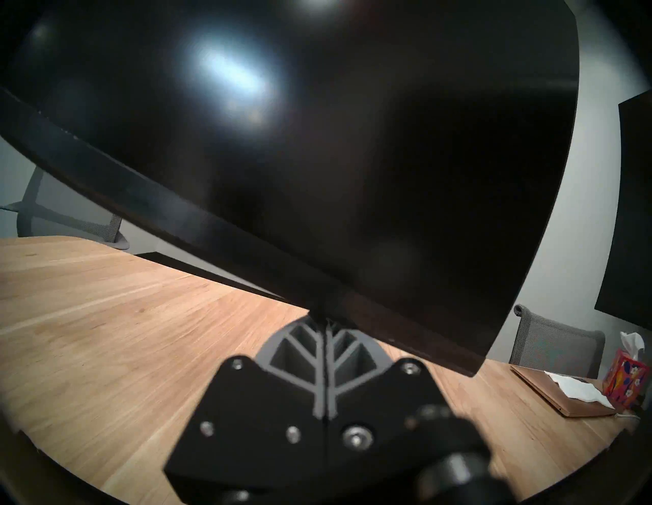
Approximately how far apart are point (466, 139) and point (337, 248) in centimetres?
7.1

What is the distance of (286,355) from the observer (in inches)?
3.60

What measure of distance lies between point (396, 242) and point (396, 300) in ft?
0.08

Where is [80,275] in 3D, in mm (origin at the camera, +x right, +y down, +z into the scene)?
(-386, 45, 331)

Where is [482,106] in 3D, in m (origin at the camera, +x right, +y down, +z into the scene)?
(0.070, -0.061, 0.096)

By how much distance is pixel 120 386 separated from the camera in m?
0.18

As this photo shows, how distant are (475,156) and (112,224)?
1.07 m

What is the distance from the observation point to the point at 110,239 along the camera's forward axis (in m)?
0.78

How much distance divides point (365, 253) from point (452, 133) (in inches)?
2.42

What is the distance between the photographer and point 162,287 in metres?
0.41

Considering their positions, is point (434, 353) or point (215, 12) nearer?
point (215, 12)

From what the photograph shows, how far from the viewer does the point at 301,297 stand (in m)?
0.10

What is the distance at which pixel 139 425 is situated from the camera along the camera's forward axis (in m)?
0.15

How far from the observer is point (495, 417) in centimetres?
30.1

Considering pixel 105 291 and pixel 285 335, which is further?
pixel 105 291

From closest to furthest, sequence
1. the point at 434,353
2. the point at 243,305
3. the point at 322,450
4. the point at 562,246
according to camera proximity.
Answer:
the point at 322,450, the point at 434,353, the point at 243,305, the point at 562,246

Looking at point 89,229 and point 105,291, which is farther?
point 89,229

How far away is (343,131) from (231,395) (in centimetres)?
9.3

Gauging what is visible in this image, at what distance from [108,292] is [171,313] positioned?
0.337 ft

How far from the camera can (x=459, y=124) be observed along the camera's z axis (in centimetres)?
9.6

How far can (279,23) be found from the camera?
0.08 metres

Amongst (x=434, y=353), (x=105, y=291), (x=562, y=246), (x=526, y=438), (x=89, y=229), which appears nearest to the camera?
(x=434, y=353)

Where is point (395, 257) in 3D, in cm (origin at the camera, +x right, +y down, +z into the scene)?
(3.0, 0.4, 10.0)
